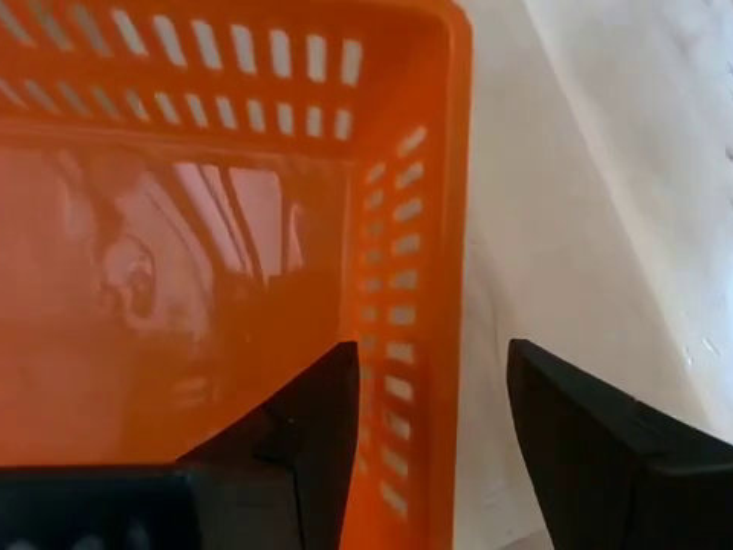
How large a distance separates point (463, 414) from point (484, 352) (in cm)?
1.8

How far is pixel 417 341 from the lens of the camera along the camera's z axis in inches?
3.83

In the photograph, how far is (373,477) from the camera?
4.52 inches

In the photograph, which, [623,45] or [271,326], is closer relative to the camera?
[271,326]

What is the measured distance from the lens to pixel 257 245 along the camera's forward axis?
0.445 feet

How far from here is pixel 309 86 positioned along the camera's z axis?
118 millimetres

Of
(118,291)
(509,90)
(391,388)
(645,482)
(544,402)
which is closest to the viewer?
(645,482)

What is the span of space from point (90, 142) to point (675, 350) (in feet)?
0.580

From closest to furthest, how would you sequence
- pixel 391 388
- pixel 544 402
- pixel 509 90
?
pixel 544 402, pixel 391 388, pixel 509 90

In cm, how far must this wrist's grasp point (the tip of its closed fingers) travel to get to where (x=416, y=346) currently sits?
1.4

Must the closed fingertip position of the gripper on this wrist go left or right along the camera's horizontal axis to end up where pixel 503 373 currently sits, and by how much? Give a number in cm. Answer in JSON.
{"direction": "right", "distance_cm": 2.2}

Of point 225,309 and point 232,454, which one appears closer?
point 232,454

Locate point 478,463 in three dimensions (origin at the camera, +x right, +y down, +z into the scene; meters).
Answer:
(0.030, 0.051, 0.132)

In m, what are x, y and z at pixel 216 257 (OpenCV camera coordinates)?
(-0.039, -0.005, 0.134)

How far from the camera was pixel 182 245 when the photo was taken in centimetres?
13.3

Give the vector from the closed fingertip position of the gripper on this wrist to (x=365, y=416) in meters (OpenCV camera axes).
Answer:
(-0.017, 0.015, 0.014)

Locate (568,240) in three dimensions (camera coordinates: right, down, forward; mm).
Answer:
(62, -11, 150)

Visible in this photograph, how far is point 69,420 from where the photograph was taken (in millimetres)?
123

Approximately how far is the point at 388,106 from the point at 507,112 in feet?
0.182

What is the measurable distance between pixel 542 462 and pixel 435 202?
0.169 feet

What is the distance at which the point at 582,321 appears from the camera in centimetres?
14.4

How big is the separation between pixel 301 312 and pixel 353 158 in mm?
45

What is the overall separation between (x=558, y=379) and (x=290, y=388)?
0.145 ft

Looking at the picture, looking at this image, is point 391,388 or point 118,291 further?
point 118,291

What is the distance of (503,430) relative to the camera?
134 millimetres

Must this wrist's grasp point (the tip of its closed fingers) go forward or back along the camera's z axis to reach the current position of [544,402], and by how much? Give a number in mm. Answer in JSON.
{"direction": "back", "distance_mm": 24}

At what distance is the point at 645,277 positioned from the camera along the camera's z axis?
0.492ft
